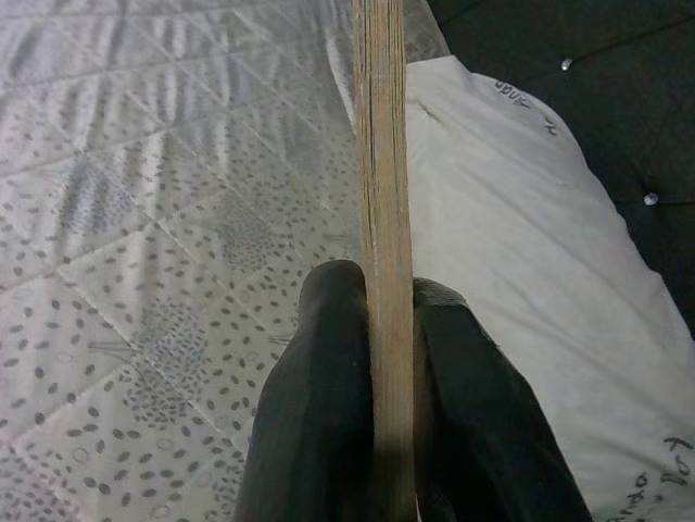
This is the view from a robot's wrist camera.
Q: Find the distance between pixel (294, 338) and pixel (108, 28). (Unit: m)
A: approx. 0.640 m
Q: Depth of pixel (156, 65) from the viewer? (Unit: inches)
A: approx. 21.9 in
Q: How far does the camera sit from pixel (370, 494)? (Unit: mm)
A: approx. 62 mm
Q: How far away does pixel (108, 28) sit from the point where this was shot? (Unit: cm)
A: approx. 55.1 cm
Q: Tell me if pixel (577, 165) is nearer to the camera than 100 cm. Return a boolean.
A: true
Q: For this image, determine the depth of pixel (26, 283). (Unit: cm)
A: approx. 35.3 cm
